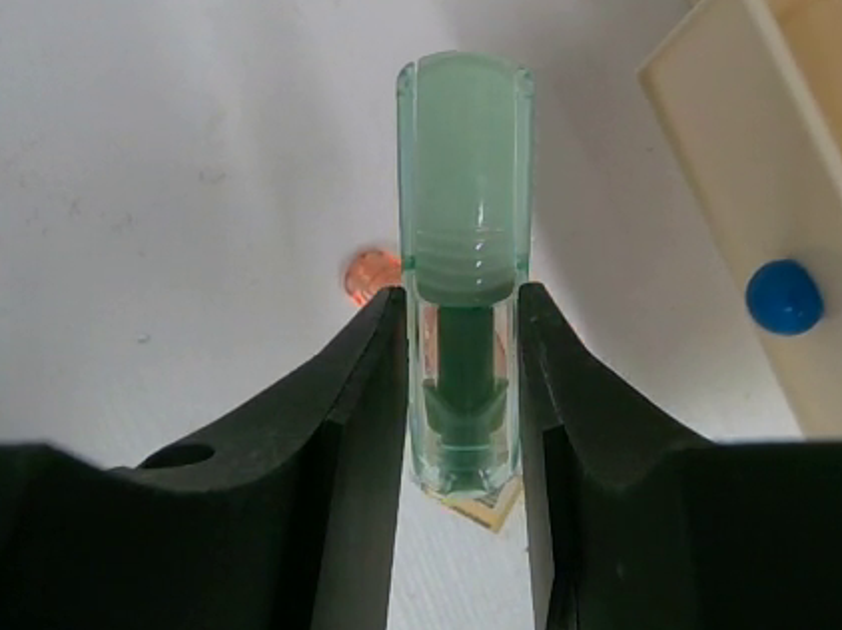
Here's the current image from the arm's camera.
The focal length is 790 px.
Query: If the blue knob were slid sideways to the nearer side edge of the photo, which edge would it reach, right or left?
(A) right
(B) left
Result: (A) right
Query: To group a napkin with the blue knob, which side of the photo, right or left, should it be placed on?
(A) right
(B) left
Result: (A) right
